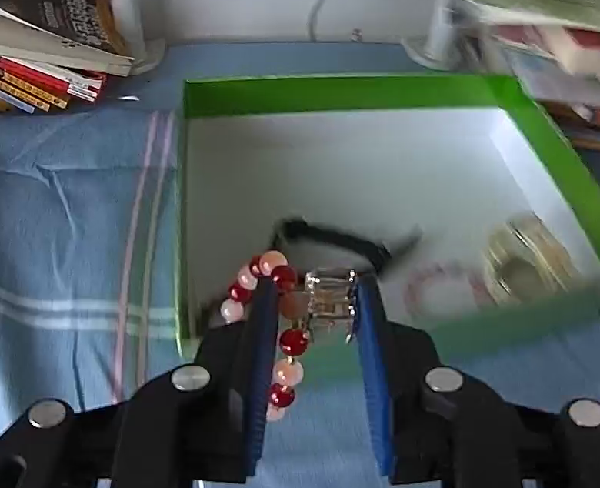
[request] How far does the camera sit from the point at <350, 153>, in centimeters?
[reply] 38.0 cm.
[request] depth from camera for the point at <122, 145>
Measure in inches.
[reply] Roughly 14.6 in.
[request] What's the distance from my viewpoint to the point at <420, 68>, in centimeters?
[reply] Looks like 49.5 cm.
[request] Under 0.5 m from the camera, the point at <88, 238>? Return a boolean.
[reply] True
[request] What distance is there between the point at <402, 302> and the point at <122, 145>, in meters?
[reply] Approximately 0.256 m.
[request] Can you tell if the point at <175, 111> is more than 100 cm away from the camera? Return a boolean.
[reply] False
